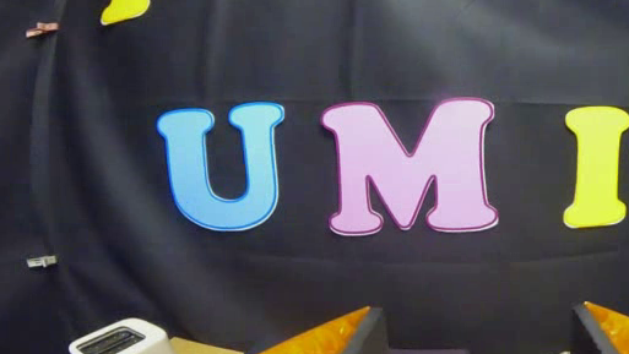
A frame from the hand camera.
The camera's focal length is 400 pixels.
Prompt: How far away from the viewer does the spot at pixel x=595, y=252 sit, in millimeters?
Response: 733 millimeters

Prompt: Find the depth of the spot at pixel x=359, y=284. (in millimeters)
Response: 873 millimeters

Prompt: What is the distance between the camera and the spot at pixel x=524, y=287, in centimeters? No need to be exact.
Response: 78 centimeters

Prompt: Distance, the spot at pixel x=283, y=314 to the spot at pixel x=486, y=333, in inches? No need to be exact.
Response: 19 inches

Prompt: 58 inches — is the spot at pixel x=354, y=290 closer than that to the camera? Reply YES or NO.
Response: YES

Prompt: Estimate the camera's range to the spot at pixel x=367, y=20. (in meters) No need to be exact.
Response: 0.83 meters

